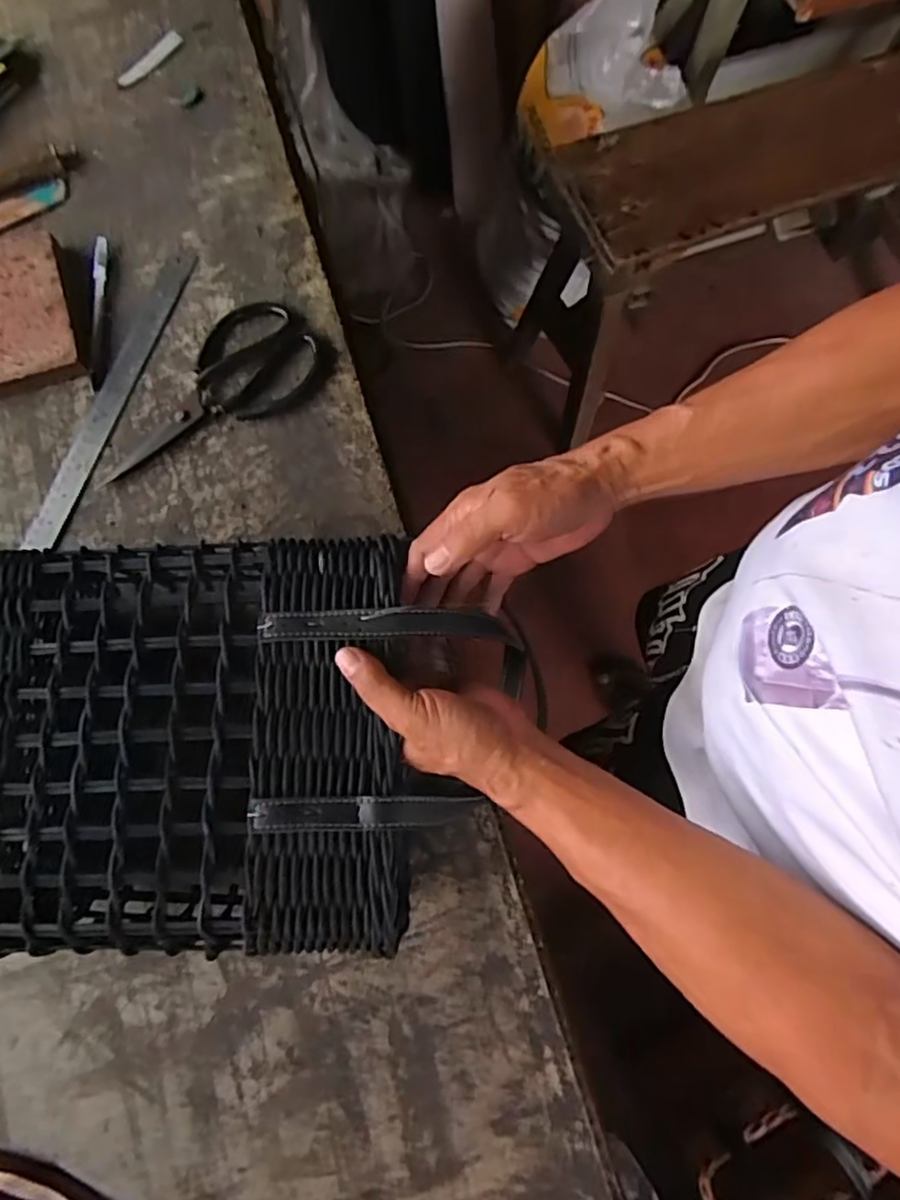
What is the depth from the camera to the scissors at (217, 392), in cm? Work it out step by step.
Opposite edges: (116, 466), (327, 379)
Physical span across the line of sight ≈ 19.5 cm
Apparent span = √((327 - 116)² + (466 - 379)²) = 228 px
Focal length ≈ 660 px
Distance from the camera = focal length · physical span / apparent span = 660 · 19.5 / 228 = 56.4 cm
